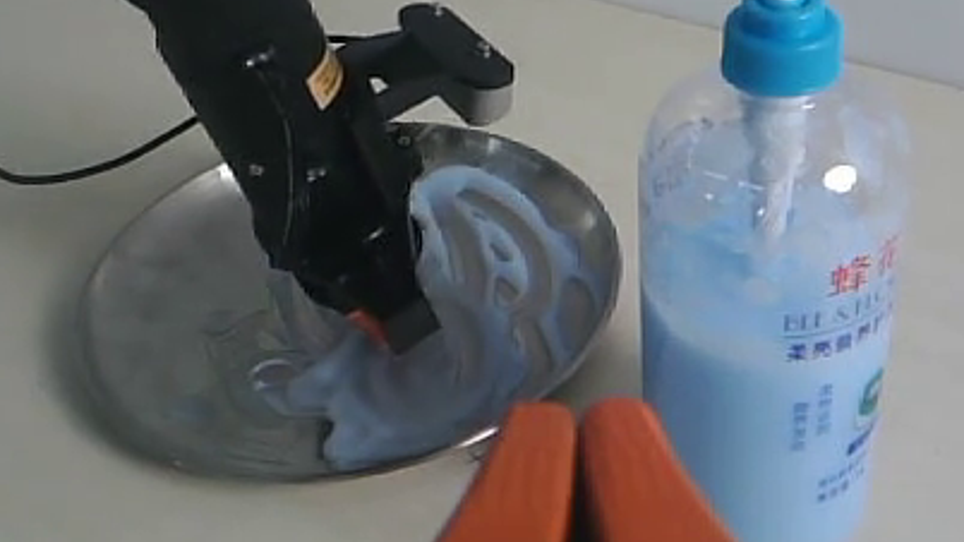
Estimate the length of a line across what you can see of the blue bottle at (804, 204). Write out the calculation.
Real size ≈ 8.5 cm
Opposite edges: (640, 188), (902, 215)
Apparent size = √((902 − 640)² + (215 − 188)²) = 263 px
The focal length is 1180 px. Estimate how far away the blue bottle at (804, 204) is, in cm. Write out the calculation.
Distance = focal length × real size / apparent size = 1180 × 8.5 / 263 = 38.1 cm
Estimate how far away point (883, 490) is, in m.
0.481
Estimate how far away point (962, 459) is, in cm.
49.1
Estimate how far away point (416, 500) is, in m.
0.490
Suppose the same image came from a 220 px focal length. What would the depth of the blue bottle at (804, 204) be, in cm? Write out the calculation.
Distance = focal length × real size / apparent size = 220 × 8.5 / 263 = 7.1 cm
